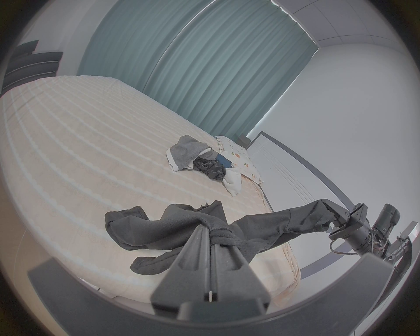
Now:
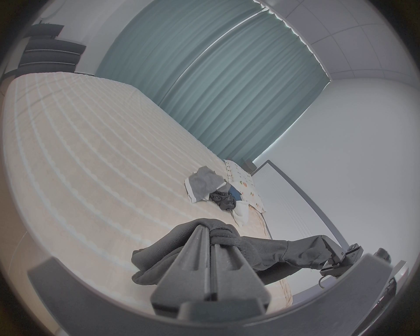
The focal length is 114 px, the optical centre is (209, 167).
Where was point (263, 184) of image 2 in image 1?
[258, 156]
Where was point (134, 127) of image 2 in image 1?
[113, 110]
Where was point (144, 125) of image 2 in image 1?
[124, 108]
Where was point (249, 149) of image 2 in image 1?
[241, 123]
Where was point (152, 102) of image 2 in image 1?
[134, 89]
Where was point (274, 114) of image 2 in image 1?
[263, 85]
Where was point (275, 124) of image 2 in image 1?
[265, 95]
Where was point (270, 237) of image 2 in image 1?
[270, 207]
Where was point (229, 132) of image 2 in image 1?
[218, 108]
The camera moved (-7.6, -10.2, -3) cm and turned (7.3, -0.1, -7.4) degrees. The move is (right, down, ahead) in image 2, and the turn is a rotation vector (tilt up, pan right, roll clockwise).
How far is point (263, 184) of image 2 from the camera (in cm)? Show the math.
Match in image 1: (258, 156)
Lens distortion: small
With the camera's turn undone = (258, 156) rotated by (-7.3, 0.1, 7.4) degrees = (258, 177)
Shift in y = 177 − 184 = -7 px, too small to triangulate
Depth by eye ≈ 124.0 cm
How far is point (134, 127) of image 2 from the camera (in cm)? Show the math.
Match in image 1: (113, 110)
Lens distortion: too large to triangulate
Depth by eye ≈ 55.3 cm
